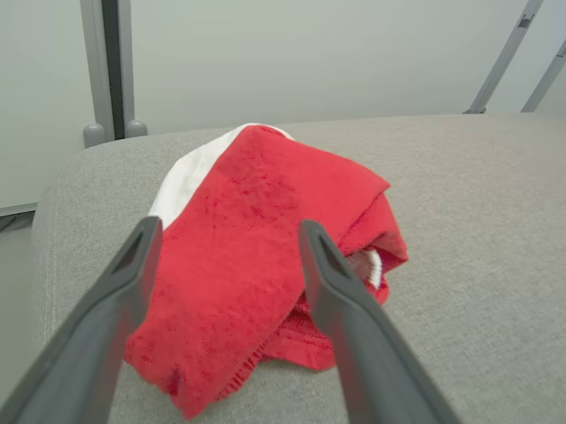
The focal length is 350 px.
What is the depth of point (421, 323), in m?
0.23
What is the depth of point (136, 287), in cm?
8.1
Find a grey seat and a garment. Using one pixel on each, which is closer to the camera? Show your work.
Grey seat: pixel (538, 301), depth ≈ 25.7 cm
Garment: pixel (255, 183), depth ≈ 18.4 cm
Comparison: 18.4 < 25.7
Closer to the camera: garment
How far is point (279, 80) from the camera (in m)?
0.75
